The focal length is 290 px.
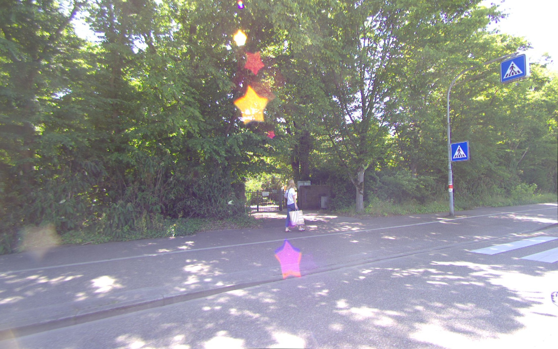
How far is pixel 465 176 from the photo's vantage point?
1815 centimetres

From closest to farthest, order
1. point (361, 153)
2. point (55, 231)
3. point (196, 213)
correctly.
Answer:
1. point (55, 231)
2. point (196, 213)
3. point (361, 153)

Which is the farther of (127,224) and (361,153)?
(361,153)

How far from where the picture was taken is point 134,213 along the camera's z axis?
356 inches

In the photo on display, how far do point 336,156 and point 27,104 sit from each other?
37.8ft

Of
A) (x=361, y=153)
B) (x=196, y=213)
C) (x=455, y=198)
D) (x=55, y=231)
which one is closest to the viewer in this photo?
(x=55, y=231)

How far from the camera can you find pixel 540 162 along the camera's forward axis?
84.4 feet

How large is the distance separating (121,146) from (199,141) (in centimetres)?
291

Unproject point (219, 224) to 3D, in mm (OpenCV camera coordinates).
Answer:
(-1969, 1457, 9152)

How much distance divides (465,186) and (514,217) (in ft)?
24.8

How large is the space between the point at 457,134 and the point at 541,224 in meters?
8.26

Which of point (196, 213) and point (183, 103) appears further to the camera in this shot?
point (196, 213)

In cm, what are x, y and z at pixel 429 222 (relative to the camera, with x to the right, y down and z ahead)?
(546, 162, 1051)

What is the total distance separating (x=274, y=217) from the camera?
11.9 metres

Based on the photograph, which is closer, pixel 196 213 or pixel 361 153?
pixel 196 213

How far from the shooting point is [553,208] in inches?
579

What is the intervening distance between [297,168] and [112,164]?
50.4 feet

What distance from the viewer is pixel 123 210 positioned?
25.2ft

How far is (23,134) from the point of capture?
7653 millimetres

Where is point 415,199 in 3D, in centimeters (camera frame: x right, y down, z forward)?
(711, 115, 1513)

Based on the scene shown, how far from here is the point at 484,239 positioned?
8.00 m

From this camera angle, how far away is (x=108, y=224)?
7623 mm

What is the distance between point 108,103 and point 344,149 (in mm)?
10095
